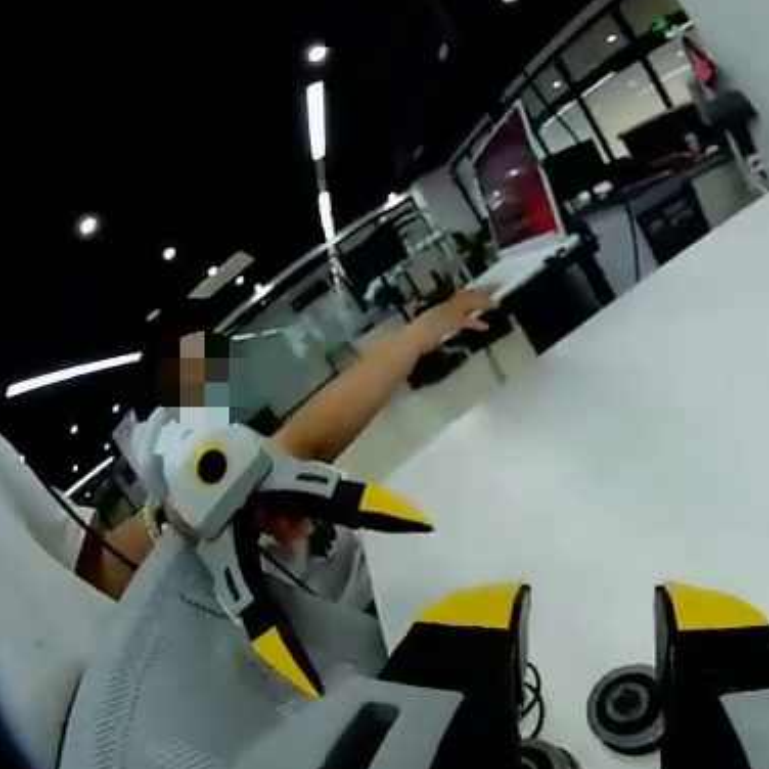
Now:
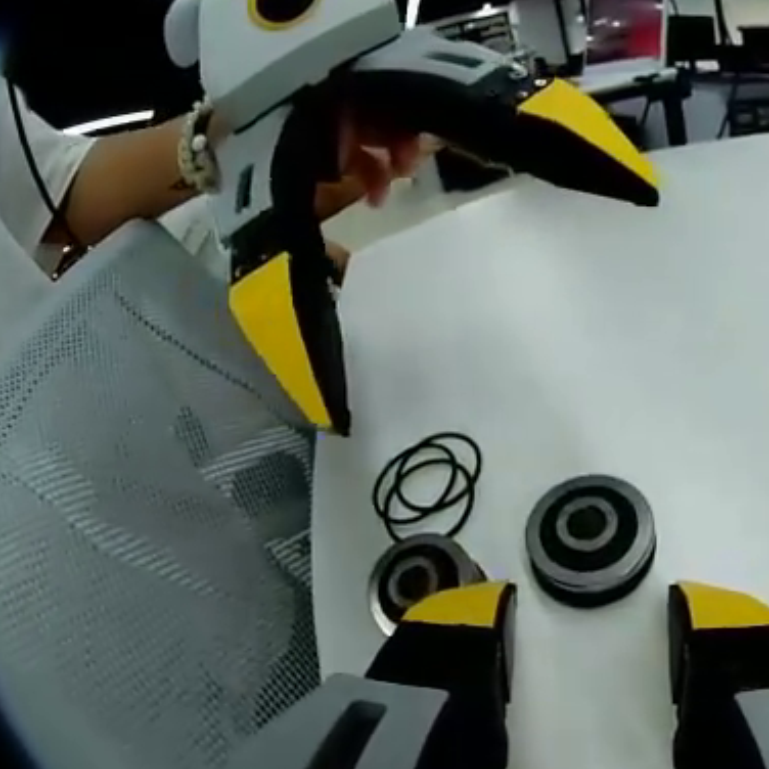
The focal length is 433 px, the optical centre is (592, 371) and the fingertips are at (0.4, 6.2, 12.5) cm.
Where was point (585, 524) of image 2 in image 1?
[626, 703]
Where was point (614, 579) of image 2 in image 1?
[654, 733]
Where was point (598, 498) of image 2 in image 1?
[632, 683]
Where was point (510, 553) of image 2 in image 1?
[581, 732]
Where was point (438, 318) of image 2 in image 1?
[464, 553]
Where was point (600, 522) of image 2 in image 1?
[635, 700]
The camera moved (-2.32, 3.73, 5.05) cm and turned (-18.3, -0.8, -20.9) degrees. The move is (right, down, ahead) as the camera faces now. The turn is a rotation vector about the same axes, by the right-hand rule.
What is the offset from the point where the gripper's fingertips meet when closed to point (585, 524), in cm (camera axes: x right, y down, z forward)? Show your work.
Same point in image 1: (626, 703)
Lens distortion: too large to triangulate
Depth ≈ 13.1 cm
Right of the camera ≈ -0.2 cm
Down from the camera ≈ 4.8 cm
Offset = (right, down, depth) - fingertips = (-0.2, 4.8, 13.1) - (0.4, 6.2, 12.5) = (-0.6, -1.4, 0.6) cm
Is that point where the fingertips would close? maybe
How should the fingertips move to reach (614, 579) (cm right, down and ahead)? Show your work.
Same point in image 1: (654, 733)
Lens distortion: too large to triangulate
Depth ≈ 11.8 cm
Right of the camera ≈ 0.7 cm
Down from the camera ≈ 6.2 cm
Offset = (right, down, depth) - fingertips = (0.7, 6.2, 11.8) - (0.4, 6.2, 12.5) = (0.3, 0.0, -0.7) cm
Is that point where the fingertips would close? yes
